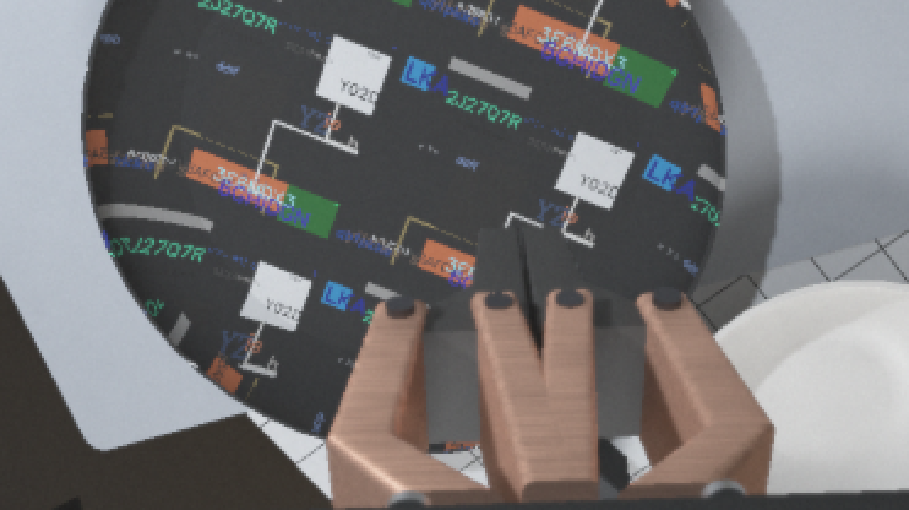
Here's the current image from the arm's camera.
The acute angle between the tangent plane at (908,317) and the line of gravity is 45°.
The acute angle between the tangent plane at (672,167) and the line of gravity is 58°.
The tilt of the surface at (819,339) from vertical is 88°.
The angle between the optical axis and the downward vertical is 23°.
